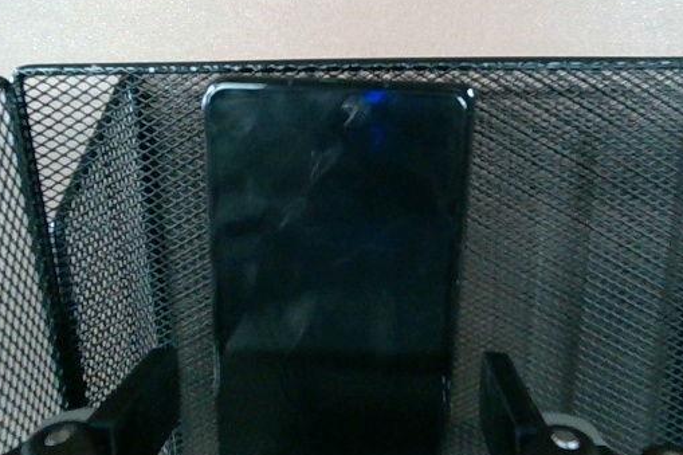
### Measure the sideways offset of the small black phone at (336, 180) from the jaws. [millimetres] Tell me briefly.
About 2 millimetres to the right, I think.

### how about the small black phone, up or down from the tool axis in the gripper cam? Answer in a sentence.
I'd say up.

